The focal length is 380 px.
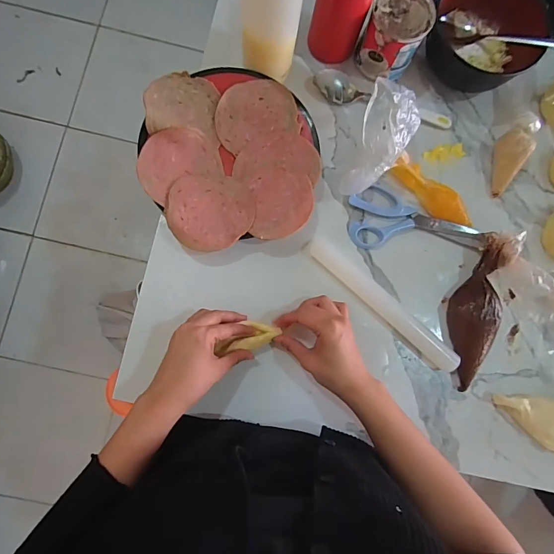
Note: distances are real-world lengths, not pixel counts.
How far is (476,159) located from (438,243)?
0.437 ft

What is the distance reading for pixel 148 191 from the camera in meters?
0.444

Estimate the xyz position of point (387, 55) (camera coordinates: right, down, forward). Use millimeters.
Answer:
(135, -272, 474)

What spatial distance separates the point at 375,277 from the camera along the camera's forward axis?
0.483 metres

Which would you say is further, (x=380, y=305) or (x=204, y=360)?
(x=380, y=305)

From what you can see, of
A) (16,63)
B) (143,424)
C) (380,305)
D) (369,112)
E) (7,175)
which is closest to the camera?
(143,424)

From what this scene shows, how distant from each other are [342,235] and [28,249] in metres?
1.211

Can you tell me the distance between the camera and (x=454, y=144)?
512 millimetres

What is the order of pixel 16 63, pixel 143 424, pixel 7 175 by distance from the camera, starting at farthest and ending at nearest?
pixel 16 63
pixel 7 175
pixel 143 424

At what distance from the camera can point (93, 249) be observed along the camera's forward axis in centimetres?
128.3

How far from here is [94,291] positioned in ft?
4.093

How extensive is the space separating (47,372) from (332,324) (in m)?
1.193

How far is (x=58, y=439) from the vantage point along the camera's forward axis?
117.4 cm

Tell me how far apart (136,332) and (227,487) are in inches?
10.07

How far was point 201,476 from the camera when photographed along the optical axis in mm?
270

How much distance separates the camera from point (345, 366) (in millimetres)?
398

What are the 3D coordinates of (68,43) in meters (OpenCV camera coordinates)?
(-0.763, -0.850, 1.375)

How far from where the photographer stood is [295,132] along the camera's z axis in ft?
1.562

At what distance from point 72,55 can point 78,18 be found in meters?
0.148

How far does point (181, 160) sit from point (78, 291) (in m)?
0.957

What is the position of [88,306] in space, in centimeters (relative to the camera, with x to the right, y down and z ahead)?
(-62.9, 9.9, 124.3)

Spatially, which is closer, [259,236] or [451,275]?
[259,236]

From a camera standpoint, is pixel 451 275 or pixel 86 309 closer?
pixel 451 275
